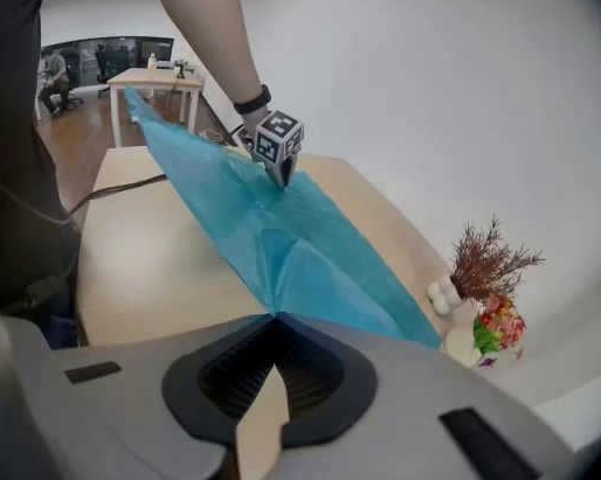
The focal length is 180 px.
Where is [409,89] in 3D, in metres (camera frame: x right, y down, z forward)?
(0.527, -0.663, 0.583)

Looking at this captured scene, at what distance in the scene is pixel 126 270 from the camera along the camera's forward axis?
7.24 inches

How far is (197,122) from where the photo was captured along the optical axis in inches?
88.00

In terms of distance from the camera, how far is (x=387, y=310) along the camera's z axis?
36.0cm

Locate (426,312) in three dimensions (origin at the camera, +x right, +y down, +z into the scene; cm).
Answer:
(33.2, 19.4, 41.2)

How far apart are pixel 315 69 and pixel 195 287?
1.435m

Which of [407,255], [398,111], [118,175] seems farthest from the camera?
[398,111]

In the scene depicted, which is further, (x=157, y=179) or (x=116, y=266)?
(x=157, y=179)

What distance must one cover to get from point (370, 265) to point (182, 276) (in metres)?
0.395

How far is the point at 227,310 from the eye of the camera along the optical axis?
0.229 m

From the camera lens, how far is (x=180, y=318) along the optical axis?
0.191 m

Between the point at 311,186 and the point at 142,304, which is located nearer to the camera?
the point at 142,304

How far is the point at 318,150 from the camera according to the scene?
1080 mm

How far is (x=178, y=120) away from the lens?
1.991 metres

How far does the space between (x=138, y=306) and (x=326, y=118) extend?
1232mm

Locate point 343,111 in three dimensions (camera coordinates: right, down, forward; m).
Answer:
(0.270, -0.739, 0.871)

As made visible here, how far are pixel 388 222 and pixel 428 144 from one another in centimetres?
40.5

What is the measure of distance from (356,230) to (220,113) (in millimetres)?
3266

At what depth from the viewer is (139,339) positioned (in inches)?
5.91

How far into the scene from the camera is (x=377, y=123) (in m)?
0.758

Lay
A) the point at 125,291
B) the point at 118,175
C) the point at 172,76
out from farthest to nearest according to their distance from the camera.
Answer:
the point at 172,76, the point at 118,175, the point at 125,291

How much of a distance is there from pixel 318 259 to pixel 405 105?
32.95 inches

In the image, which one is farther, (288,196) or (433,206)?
(433,206)
